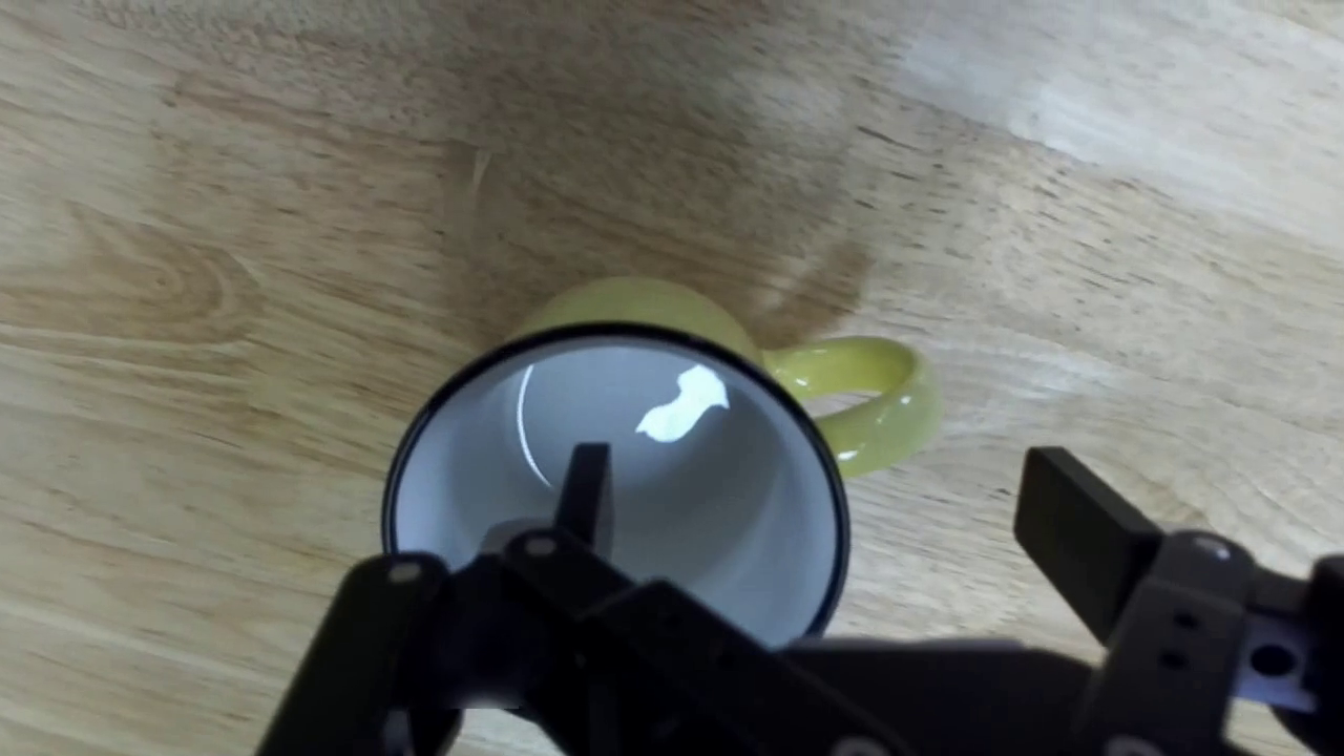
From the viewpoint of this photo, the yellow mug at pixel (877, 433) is 0.170 m away.
